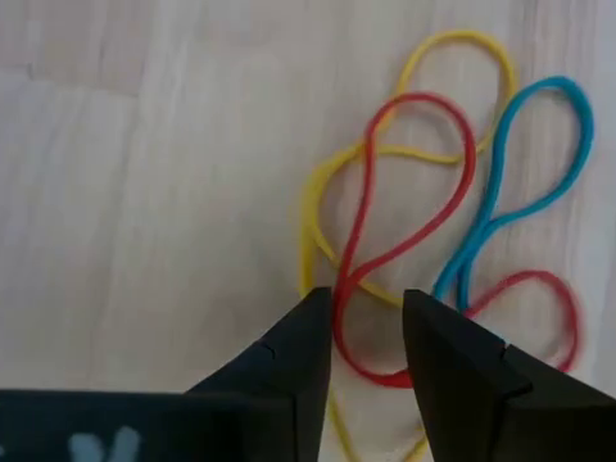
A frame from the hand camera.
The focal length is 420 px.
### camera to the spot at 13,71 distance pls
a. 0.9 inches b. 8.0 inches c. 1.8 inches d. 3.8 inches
d

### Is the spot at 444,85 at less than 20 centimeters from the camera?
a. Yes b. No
a

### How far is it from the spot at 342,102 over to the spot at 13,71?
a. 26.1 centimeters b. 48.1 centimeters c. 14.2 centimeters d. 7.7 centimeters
d

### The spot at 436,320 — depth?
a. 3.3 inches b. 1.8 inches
a

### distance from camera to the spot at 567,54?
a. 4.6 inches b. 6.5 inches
a

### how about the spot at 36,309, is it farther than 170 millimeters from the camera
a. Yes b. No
b

